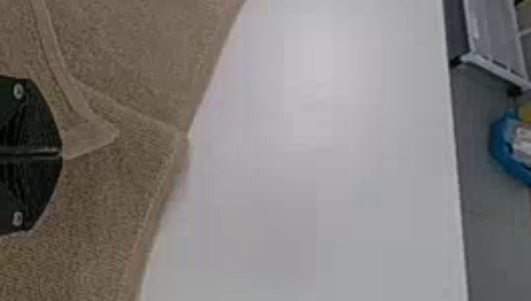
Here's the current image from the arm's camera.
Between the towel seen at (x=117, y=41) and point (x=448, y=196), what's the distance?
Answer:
31.3 cm.
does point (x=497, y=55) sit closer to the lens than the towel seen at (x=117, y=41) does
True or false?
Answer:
False.
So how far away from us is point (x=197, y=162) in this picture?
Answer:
29.1 cm.
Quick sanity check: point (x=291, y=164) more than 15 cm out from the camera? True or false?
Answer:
True.
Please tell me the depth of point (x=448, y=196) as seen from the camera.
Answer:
41.3 cm.
